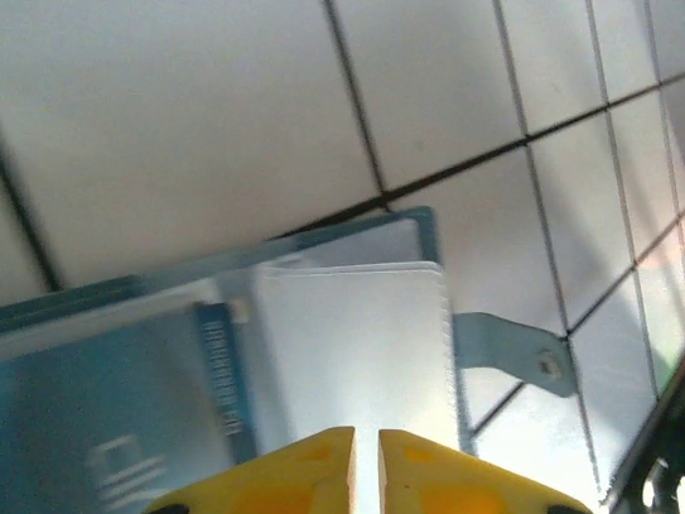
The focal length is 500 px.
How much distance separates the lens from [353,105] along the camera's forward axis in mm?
160

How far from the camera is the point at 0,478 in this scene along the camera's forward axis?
0.090 meters

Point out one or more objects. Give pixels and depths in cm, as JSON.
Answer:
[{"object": "open card holder", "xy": [348, 331], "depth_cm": 14.0}]

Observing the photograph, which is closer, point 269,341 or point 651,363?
point 269,341

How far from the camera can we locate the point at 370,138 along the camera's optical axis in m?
0.164

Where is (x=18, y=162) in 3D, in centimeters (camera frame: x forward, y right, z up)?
(10.1, -6.5, 1.9)

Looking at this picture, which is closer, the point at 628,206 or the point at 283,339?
the point at 283,339

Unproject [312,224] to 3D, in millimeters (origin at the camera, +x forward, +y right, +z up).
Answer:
(148, -9, 10)

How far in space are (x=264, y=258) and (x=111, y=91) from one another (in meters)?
0.052

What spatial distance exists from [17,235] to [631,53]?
35.6 cm

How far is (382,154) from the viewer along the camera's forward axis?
16.7cm

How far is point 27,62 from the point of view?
4.07 inches

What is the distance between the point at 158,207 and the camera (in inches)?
4.67

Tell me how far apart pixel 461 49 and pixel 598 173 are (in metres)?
0.132

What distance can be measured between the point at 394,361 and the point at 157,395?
6.9 cm

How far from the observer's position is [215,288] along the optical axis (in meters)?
0.120

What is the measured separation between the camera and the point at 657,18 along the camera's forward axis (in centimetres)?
35.3

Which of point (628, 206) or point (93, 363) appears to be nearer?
point (93, 363)
